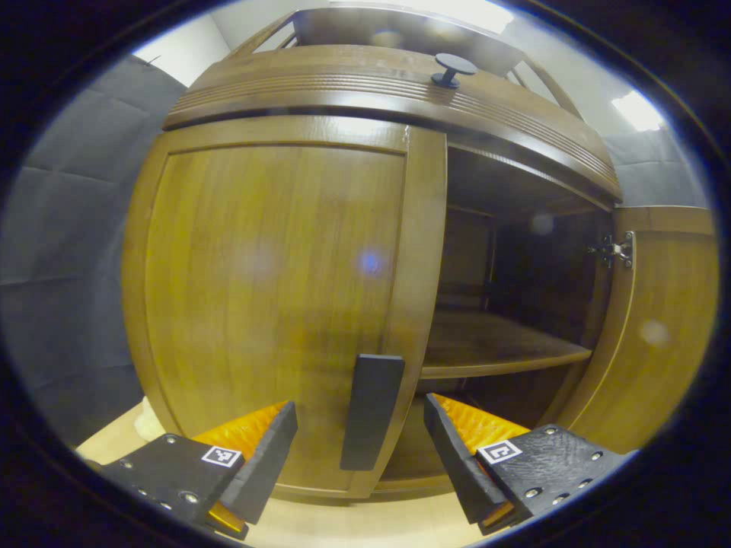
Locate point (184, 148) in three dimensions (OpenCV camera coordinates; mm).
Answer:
(-118, -97, 107)

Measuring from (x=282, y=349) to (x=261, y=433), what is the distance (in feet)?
0.197

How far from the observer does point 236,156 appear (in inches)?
4.57

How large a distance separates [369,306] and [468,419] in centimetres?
9.0

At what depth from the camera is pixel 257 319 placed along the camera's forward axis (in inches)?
5.09

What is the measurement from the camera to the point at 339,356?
13.7 cm

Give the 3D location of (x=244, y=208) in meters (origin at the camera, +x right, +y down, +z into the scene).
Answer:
(-0.068, -0.042, 0.121)

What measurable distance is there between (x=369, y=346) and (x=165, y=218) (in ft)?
0.527

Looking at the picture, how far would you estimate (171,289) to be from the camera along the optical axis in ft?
0.391

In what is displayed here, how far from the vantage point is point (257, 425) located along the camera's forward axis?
0.291 feet

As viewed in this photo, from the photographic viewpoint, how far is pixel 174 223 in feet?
0.378

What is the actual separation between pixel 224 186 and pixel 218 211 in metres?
0.018

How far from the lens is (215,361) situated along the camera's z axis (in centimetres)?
12.8

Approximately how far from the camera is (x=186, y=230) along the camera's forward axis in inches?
4.62
